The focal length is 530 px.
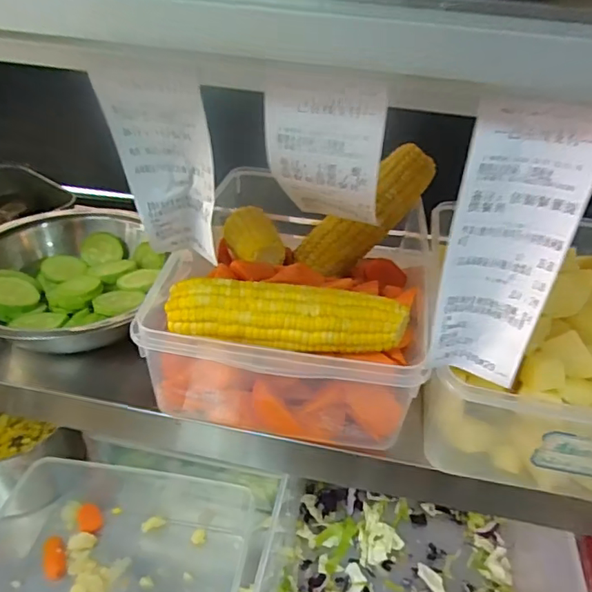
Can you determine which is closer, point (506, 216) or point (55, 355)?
point (506, 216)

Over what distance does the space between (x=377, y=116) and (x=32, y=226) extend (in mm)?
366

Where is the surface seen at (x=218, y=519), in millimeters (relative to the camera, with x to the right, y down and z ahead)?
(-95, 274, 657)

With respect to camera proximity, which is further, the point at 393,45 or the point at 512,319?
the point at 512,319

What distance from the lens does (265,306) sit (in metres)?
0.370

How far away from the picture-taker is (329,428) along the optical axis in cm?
37.1

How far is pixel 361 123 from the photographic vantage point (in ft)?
0.791

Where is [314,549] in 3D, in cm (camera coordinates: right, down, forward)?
(2.2, 29.5, 62.2)

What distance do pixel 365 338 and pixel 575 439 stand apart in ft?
0.465

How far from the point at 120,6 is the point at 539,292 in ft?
0.764

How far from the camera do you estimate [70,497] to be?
2.213 feet

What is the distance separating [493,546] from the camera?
628 mm

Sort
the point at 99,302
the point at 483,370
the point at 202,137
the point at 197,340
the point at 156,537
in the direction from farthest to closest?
the point at 156,537, the point at 99,302, the point at 197,340, the point at 483,370, the point at 202,137

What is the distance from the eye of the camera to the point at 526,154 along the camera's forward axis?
9.24 inches

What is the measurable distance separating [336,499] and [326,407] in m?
0.347

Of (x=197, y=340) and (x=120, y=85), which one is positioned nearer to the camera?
(x=120, y=85)

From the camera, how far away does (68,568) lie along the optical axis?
595 mm

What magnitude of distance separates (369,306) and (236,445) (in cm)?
42.6

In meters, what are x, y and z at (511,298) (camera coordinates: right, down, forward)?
(0.113, 0.001, 0.279)

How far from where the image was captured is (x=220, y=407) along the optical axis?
0.375 m

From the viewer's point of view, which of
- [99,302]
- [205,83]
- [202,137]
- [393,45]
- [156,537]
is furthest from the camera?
[156,537]

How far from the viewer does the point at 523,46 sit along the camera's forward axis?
0.208 meters

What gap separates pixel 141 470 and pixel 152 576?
147mm
